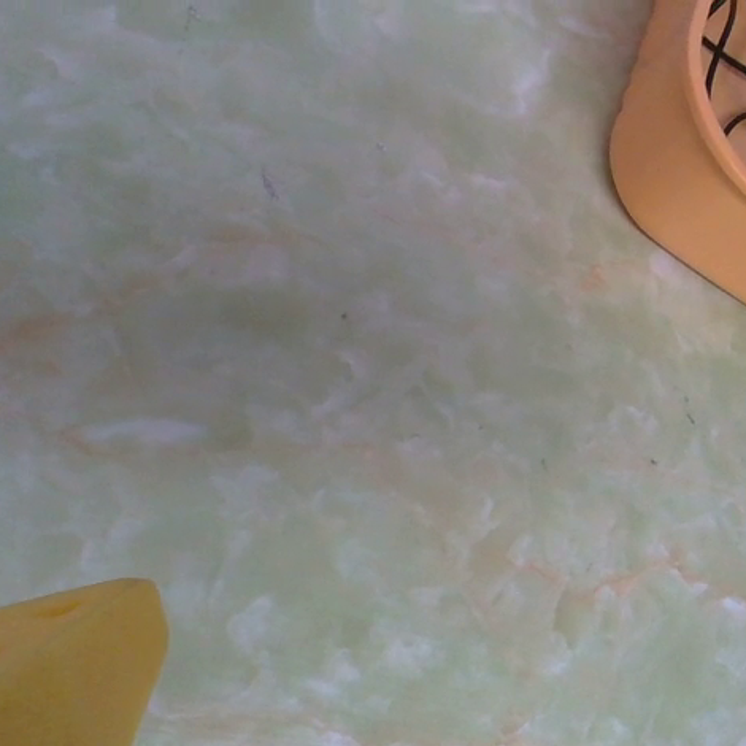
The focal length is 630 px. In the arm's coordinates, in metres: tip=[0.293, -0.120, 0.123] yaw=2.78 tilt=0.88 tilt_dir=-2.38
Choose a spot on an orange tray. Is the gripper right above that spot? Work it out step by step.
Orange tray: at (692, 191)
Spot straight below the gripper: (308, 558)
Gap right in the picture ≈ 0.123 m
Gap up in the picture ≈ 0.134 m
Picture right, in the arm's axes = (cos(yaw), sin(yaw)) = (cos(2.78), sin(2.78)) = (-0.935, 0.354)
Picture up, in the arm's axes = (-sin(yaw), cos(yaw)) = (-0.354, -0.935)
Move = gap right × picture right + gap up × picture up = 0.123 × (-0.935, 0.354) + 0.134 × (-0.354, -0.935) = (-0.162, -0.082) m
New position = tip + move = (0.293, -0.120) + (-0.162, -0.082) = (0.131, -0.202) m
Distance to move = √((-0.162)² + (-0.082)²) = 0.182 m
Lined up (within 0.02 m)? 0.182 ≥ 0.02, so no
